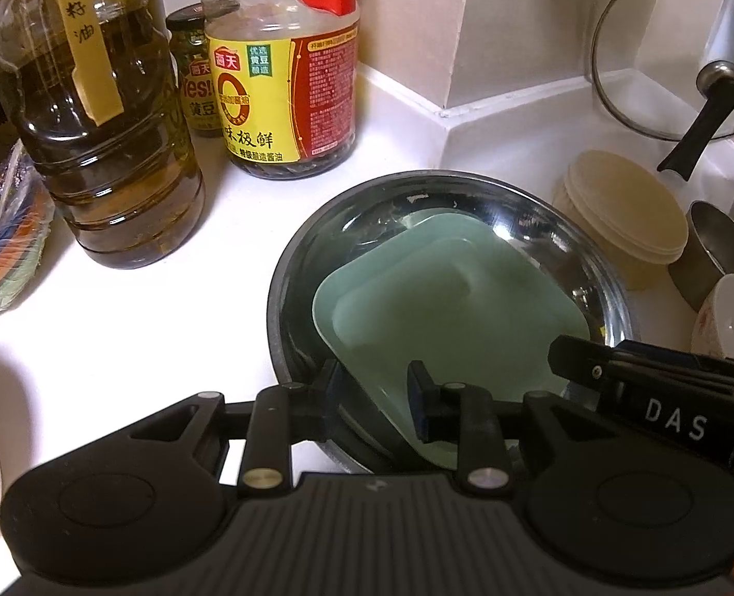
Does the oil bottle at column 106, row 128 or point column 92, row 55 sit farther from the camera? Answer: oil bottle at column 106, row 128
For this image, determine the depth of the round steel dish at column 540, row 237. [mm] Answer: 236
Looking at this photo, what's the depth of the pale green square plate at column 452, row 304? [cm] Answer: 22.8
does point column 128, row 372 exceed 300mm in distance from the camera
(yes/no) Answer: no
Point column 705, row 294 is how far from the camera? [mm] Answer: 224
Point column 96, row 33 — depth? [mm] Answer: 111
